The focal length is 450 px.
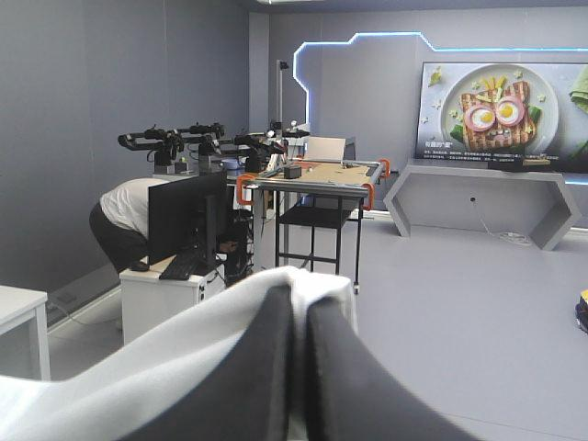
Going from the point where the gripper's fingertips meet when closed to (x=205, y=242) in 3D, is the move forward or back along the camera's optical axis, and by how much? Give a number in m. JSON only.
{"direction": "forward", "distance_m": 2.133}

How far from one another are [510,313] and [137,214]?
8.281 feet

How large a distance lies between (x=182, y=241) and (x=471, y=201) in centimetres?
368.9

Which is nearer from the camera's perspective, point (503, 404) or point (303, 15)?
point (503, 404)

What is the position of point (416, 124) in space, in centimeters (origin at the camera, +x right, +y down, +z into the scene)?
(139.7, -84.7, 515.2)

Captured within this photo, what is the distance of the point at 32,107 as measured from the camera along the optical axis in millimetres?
2589

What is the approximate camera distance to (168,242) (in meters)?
2.090

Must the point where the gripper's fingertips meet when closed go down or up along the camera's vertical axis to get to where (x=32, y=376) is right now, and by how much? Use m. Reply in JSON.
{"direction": "down", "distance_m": 0.732}

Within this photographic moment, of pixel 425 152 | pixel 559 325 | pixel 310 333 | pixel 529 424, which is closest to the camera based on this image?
pixel 310 333

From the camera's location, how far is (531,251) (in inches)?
176.83

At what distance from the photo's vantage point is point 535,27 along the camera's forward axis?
15.273ft

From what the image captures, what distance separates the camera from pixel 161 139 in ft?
9.470

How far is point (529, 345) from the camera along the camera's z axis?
8.928ft

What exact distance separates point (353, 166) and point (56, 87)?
1.902m

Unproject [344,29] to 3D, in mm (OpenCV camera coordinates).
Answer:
(590, -1931, 5195)

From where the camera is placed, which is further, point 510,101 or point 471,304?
point 510,101

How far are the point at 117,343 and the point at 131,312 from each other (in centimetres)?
57.7

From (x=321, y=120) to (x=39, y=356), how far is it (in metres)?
4.104

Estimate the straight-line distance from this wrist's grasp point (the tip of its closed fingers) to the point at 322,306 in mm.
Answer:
20

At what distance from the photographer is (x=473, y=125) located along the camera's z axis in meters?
4.950

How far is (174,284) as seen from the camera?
2111 millimetres

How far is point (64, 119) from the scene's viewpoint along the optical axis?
9.256 ft

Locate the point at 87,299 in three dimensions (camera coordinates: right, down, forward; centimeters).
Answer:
(-142.2, 69.1, 316.9)

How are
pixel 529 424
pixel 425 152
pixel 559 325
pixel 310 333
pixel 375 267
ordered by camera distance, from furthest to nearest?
pixel 425 152, pixel 375 267, pixel 559 325, pixel 529 424, pixel 310 333

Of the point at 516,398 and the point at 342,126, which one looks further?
the point at 342,126

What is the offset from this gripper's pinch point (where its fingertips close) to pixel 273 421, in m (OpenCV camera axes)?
(-0.004, -0.001, -0.058)

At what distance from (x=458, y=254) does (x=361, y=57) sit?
2454 mm
